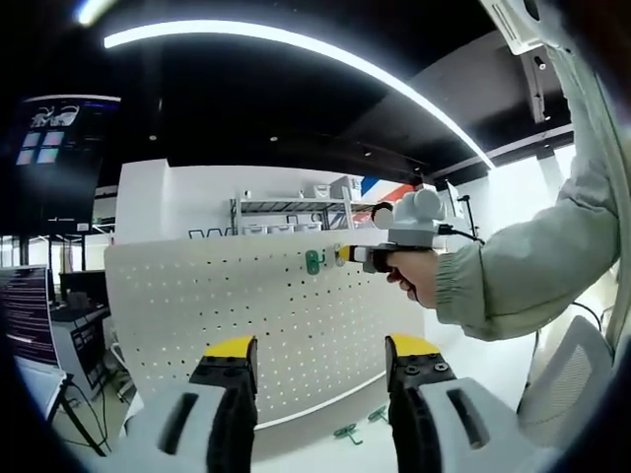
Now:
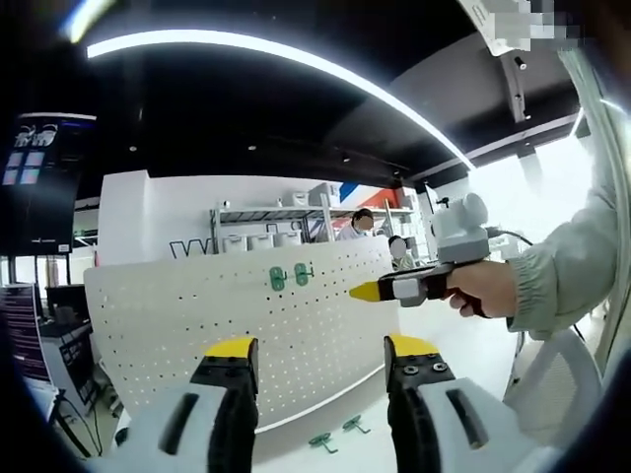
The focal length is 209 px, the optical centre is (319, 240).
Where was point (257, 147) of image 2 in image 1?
[279, 138]
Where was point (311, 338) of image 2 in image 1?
[331, 329]
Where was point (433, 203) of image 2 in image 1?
[454, 200]
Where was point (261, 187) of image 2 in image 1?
[282, 179]
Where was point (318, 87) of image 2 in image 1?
[340, 80]
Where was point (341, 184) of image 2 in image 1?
[362, 178]
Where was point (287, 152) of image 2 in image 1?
[308, 144]
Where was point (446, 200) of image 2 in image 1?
[466, 198]
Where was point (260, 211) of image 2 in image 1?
[282, 202]
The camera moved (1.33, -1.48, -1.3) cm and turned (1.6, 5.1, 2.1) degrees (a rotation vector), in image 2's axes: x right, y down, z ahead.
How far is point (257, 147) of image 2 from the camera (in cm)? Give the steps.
In image 1: (279, 138)
Lens distortion: too large to triangulate
Depth by eye ≈ 264.3 cm
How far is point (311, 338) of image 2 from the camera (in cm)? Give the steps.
In image 1: (331, 329)
Lens distortion: too large to triangulate
Depth by eye ≈ 38.8 cm
